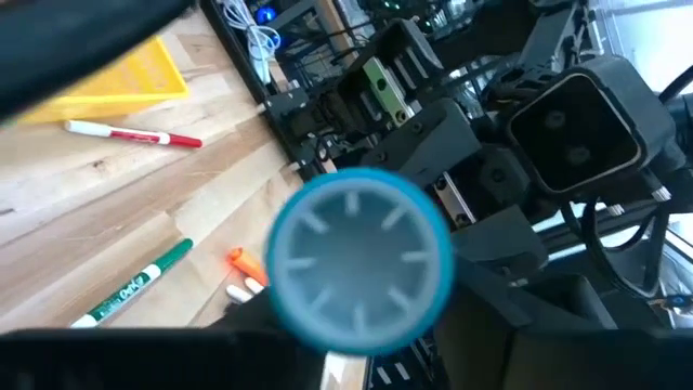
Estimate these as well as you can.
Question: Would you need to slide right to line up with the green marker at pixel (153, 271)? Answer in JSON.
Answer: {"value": false}

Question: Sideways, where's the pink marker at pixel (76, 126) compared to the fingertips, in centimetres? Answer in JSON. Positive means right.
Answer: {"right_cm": -21.9}

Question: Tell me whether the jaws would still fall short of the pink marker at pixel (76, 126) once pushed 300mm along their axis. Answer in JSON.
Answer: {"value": false}

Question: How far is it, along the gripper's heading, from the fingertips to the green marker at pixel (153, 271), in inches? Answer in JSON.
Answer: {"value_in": 5.4}

